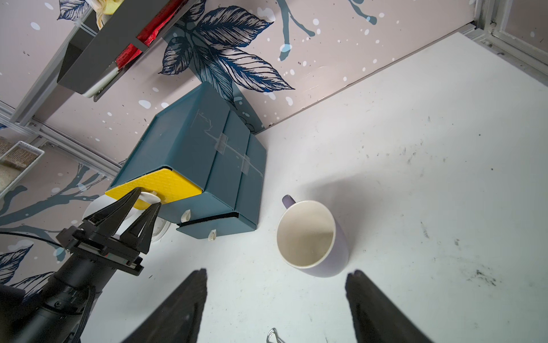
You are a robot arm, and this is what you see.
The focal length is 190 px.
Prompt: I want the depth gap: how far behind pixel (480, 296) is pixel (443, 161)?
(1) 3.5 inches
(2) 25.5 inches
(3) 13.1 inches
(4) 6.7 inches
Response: (1) 3.5 inches

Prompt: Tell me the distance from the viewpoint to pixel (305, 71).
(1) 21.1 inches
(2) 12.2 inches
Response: (1) 21.1 inches

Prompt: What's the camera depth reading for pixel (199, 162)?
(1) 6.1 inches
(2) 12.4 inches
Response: (2) 12.4 inches

